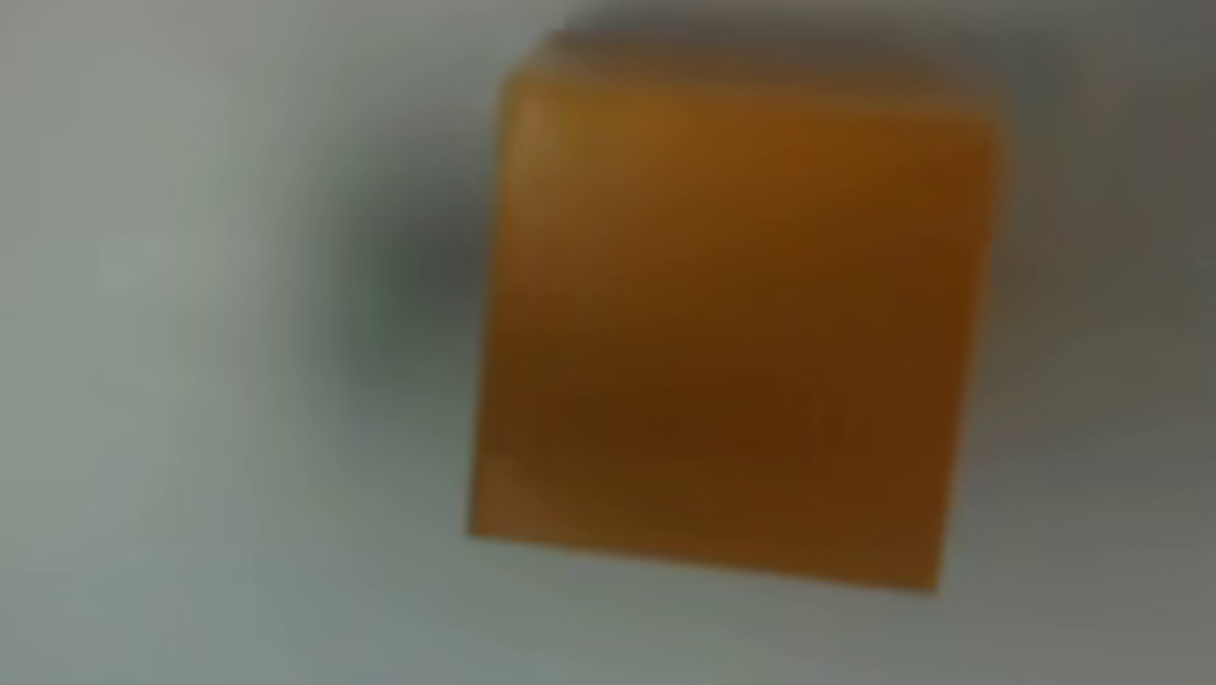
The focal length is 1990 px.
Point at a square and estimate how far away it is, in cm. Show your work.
Pixel: (739, 254)
Opposite edges: (494, 284), (972, 341)
Size in the image = √((972 − 494)² + (341 − 284)²) = 481 px
Real size ≈ 3.9 cm
Depth = focal length × real size ÷ size in the image = 1990 × 3.9 ÷ 481 = 16.1 cm
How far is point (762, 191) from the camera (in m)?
0.165
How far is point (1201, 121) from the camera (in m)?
0.193
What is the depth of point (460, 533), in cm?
21.3
